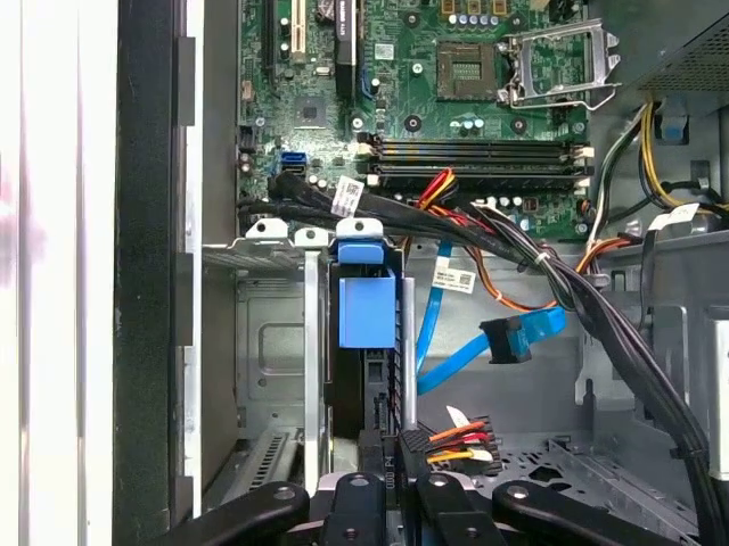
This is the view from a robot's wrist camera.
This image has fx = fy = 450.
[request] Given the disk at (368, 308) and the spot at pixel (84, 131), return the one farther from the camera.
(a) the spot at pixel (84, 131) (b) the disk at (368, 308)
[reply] a
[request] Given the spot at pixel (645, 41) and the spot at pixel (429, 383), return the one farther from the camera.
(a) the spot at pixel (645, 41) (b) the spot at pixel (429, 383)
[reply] a
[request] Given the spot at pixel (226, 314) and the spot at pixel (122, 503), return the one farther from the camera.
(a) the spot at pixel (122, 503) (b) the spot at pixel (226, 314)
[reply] b
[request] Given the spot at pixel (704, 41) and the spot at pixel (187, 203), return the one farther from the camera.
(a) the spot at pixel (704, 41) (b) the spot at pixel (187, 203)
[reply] a
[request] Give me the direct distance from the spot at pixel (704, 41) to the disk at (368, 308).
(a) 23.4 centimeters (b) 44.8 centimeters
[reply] a
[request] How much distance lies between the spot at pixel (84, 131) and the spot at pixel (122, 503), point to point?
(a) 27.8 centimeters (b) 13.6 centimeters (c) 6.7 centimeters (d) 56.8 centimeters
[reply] a
